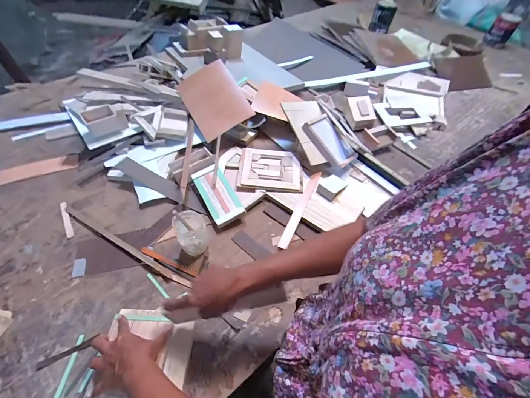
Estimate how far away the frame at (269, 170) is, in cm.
71.9
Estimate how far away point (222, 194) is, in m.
0.655
